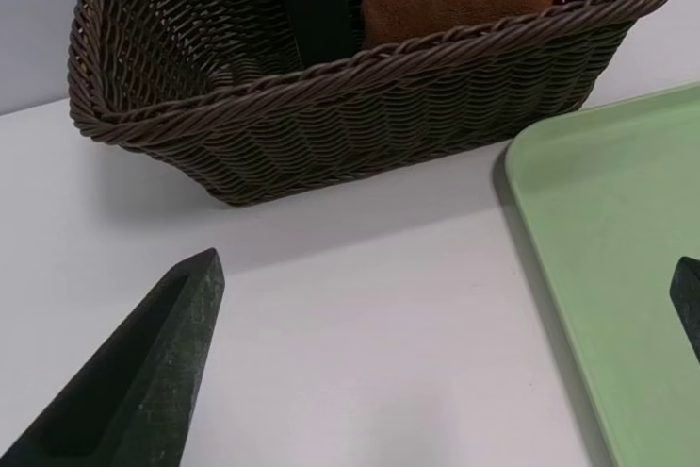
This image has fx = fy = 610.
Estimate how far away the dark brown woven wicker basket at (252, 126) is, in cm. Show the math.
Physical span ≈ 27.0 cm
Edges: (69, 74), (596, 74)
Span in pixels = 596 - 69 = 527 px
Depth = focal length * physical span / span in pixels = 610 * 27.0 / 527 = 31.3 cm
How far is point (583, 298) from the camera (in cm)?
29.8
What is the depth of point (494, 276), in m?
0.316
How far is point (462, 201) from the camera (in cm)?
34.7
